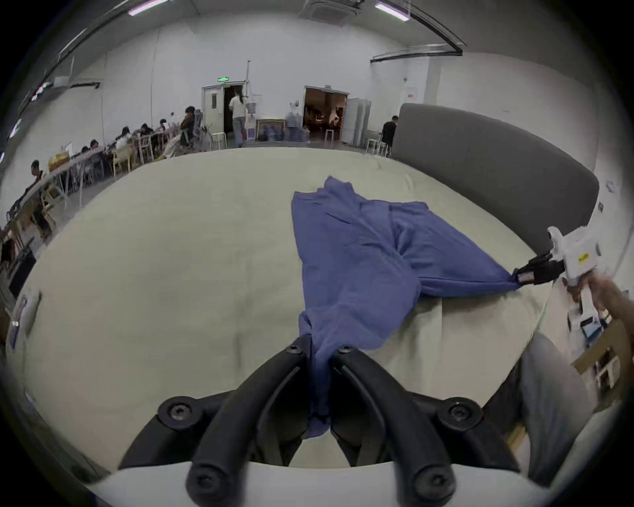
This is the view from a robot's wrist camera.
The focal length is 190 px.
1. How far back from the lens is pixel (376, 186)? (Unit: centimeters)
61.9 centimeters
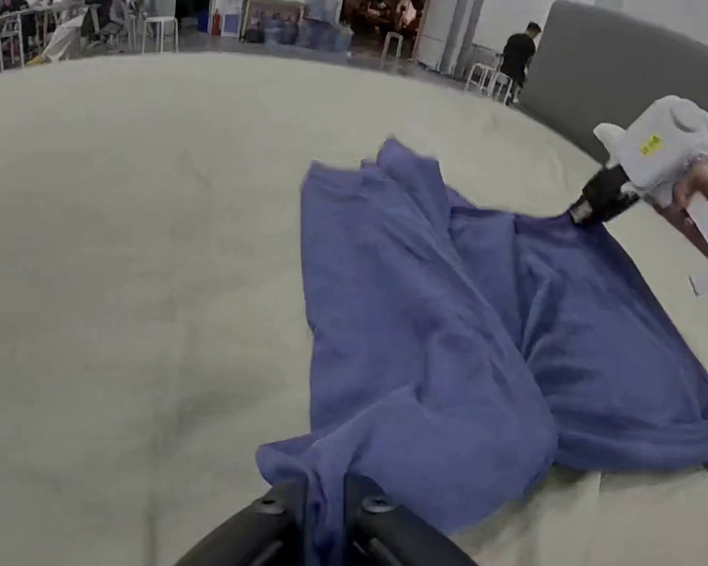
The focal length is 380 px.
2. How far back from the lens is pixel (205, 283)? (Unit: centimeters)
28.0 centimeters
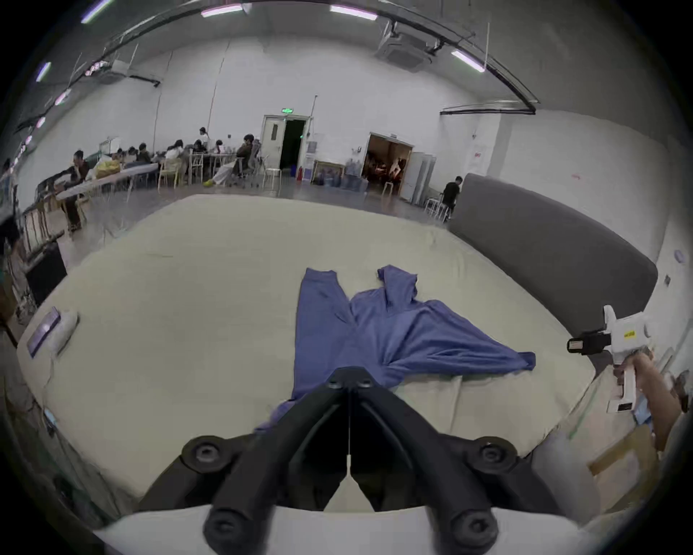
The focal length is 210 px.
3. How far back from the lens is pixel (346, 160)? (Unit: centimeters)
605.9 centimeters
